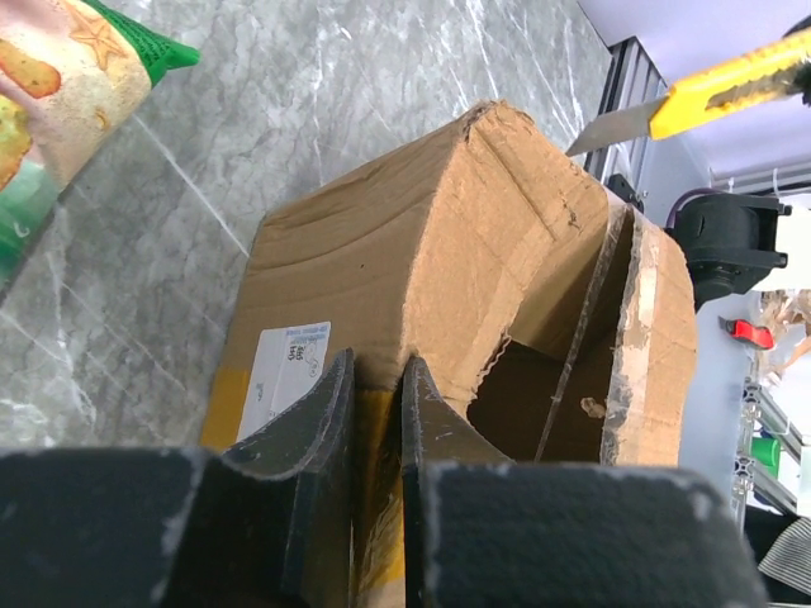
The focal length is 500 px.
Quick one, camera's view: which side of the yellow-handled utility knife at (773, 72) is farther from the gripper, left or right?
right
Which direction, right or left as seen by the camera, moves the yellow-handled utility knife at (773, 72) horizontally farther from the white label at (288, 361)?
right
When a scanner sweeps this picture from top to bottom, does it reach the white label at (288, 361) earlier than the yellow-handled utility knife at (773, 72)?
no
